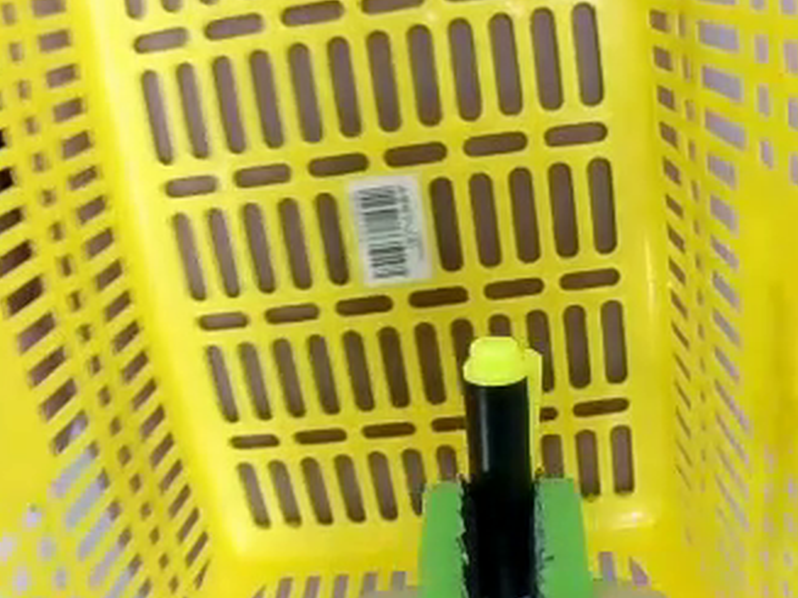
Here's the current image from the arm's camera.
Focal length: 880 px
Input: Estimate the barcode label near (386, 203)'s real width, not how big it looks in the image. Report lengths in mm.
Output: It's about 24 mm across.
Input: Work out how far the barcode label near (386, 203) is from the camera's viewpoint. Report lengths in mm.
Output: Maybe 307 mm.
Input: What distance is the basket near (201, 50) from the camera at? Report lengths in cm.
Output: Estimated at 29 cm.
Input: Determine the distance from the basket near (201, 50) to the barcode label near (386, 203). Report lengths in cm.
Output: 8 cm
